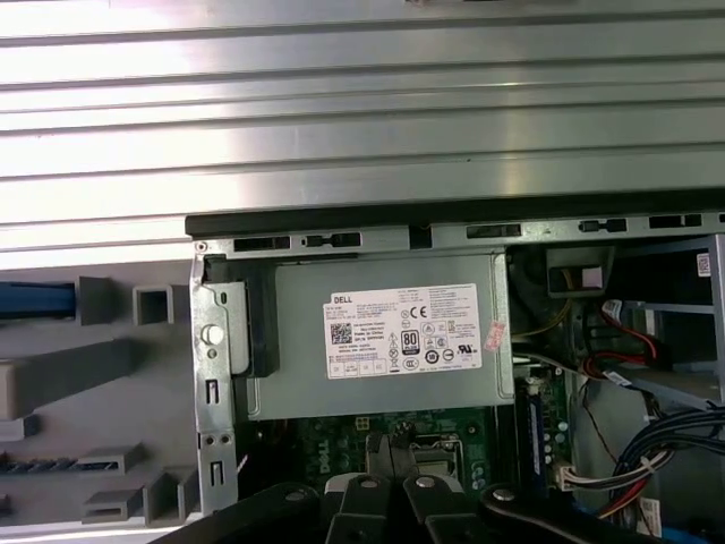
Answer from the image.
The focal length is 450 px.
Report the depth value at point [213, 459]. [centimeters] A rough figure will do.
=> 21 centimeters
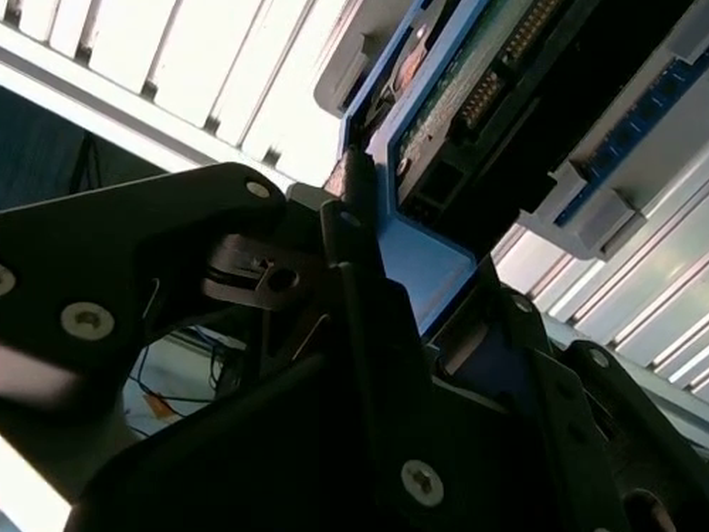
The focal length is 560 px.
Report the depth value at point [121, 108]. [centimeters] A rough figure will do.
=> 33 centimeters
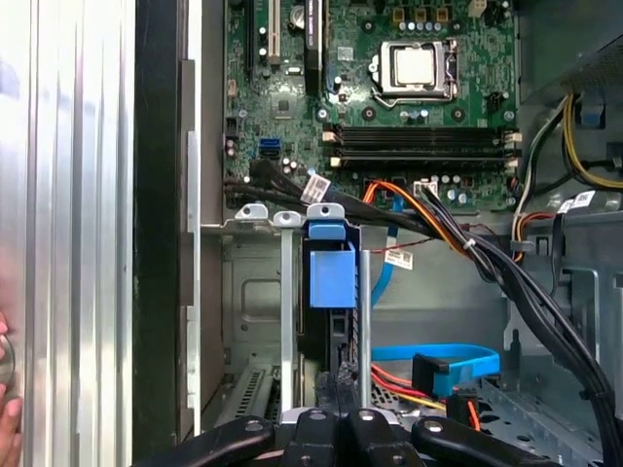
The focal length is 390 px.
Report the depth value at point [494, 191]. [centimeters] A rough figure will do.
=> 32 centimeters
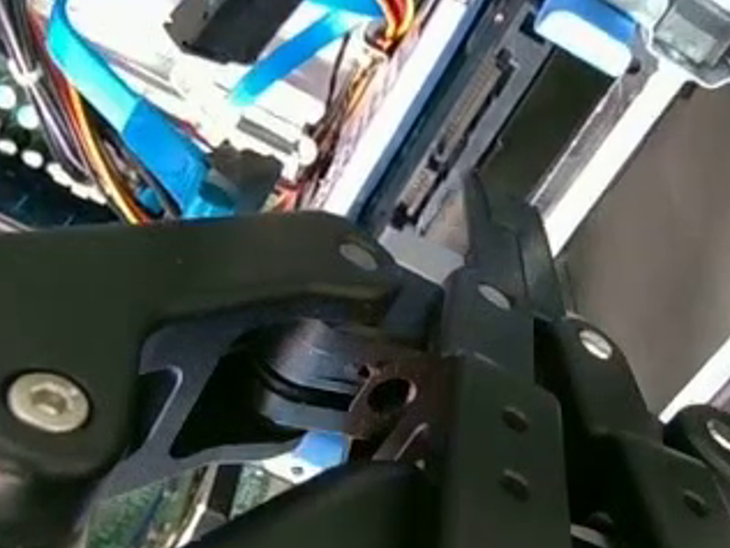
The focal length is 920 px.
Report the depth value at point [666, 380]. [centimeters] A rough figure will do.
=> 23 centimeters
